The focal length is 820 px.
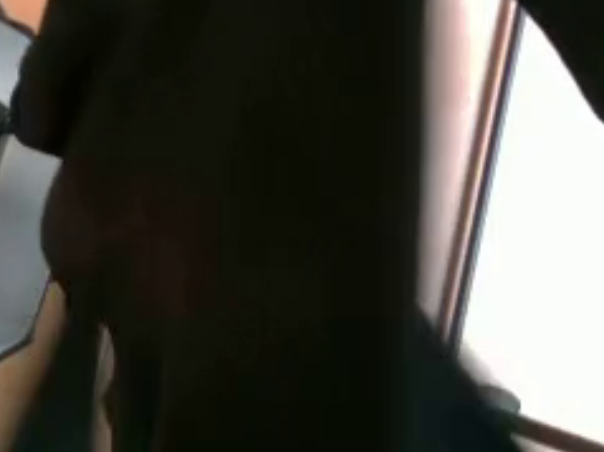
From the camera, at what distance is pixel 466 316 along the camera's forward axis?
1.251 meters

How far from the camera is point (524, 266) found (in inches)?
50.26

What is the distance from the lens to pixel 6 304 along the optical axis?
34.92 inches

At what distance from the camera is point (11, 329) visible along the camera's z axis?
34.91 inches

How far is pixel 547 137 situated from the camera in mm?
1294

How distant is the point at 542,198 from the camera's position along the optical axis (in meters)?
1.287

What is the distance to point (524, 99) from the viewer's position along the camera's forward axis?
1.289 meters
